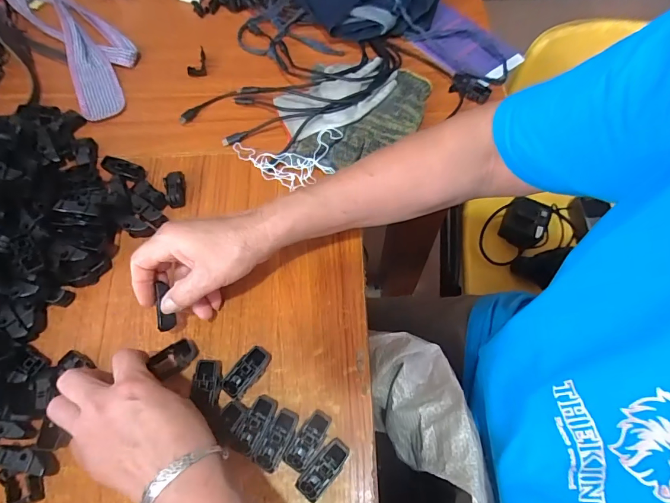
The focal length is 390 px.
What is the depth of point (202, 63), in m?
0.532
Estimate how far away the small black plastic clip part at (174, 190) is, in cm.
45.0
